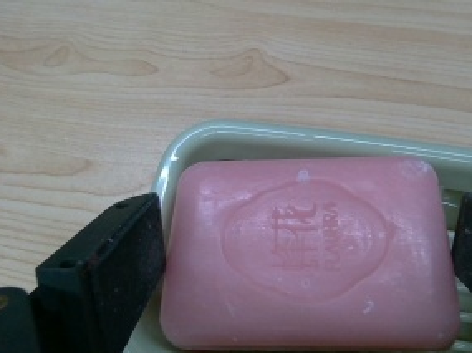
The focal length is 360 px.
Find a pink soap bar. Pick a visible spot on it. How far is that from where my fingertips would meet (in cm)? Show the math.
Where the fingertips would meet: pixel (306, 219), depth ≈ 11.2 cm
Pink soap bar: pixel (310, 269), depth ≈ 8.1 cm
Forward = object depth - fingertip depth = 8.1 - 11.2 = -3.1 cm
Right of the fingertips ≈ -0.1 cm
Down from the fingertips ≈ 0.9 cm
Straight-line distance = √(forward² + right² + down²) = √((-3.1)² + (-0.1)² + 0.9²) = 3.2 cm
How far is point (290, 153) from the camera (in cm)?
12.5
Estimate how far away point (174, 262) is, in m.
0.087
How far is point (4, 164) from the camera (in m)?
0.167
